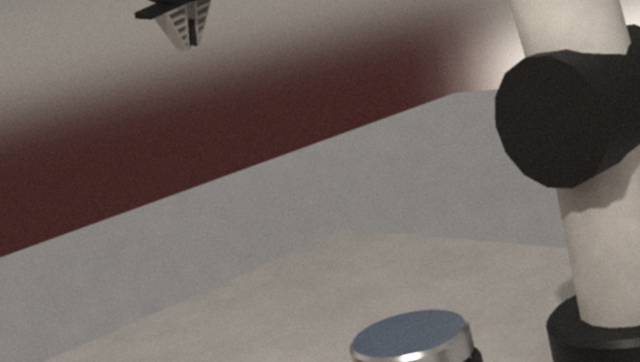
[request] Which sits further from the lens, the surface at (408, 246) or the surface at (556, 152)?
[reply] surface at (408, 246)
[request] Which sits further from the lens, the surface at (539, 326) or the surface at (449, 320)?
[reply] surface at (539, 326)
[request] Which sits further from the lens, the surface at (529, 254) or the surface at (585, 135)?
[reply] surface at (529, 254)
[request] Quick check: how far is the surface at (539, 326) from the surface at (339, 337), in centimetres? Digits only.
[reply] 17.2
[request] the camera and the surface at (339, 337) less than 100cm apart?
[reply] Yes
[request] What's the 3D distance the surface at (529, 254) to the surface at (408, 246), in centimetres? Digits only.
[reply] 16.0
[request] What distance separates the surface at (585, 135) from the surface at (556, 152), in centimetres? Digits only.
[reply] 2.5
